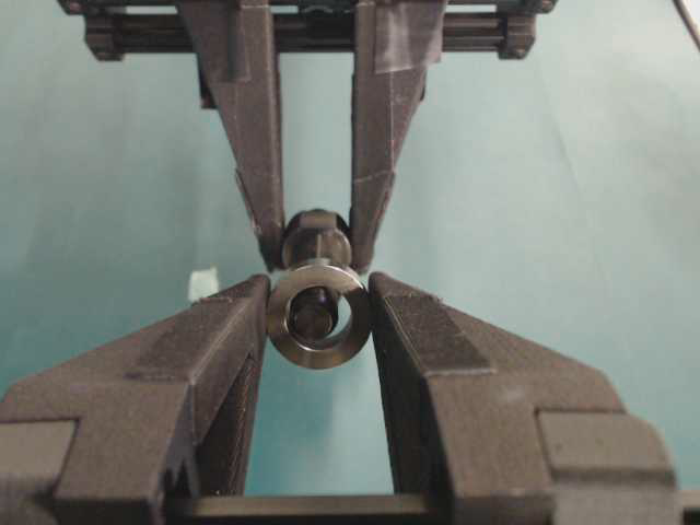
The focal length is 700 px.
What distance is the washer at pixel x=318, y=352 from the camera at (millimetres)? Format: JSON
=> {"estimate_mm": 164}
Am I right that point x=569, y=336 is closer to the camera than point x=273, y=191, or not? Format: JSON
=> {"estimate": false}
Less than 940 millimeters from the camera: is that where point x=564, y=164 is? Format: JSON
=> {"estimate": true}
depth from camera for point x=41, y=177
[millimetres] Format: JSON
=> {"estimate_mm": 313}
